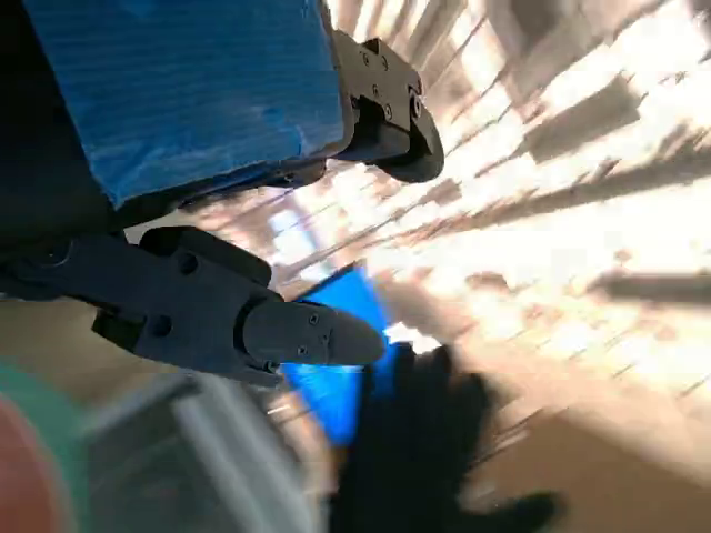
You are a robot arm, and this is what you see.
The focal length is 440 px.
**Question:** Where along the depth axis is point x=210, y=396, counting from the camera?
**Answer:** 1071 millimetres.

